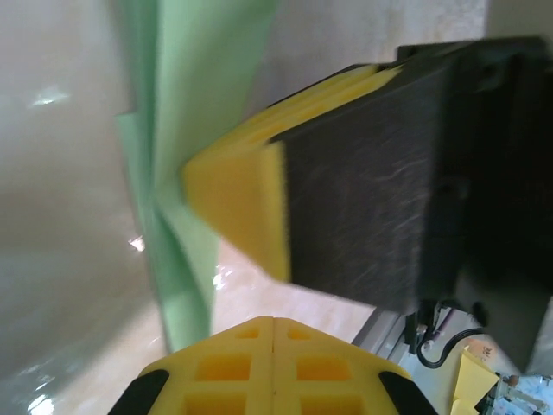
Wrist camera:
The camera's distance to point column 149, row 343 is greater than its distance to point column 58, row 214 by 2.6 cm.
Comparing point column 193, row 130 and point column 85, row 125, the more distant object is point column 193, row 130.
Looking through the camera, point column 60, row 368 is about 8.5 cm away.
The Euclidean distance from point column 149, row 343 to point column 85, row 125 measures 6.6 cm.
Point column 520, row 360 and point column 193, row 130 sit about 9.8 cm from each other.
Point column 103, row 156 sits 8.4 cm from the camera.
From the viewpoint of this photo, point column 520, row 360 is 6.8 cm away.
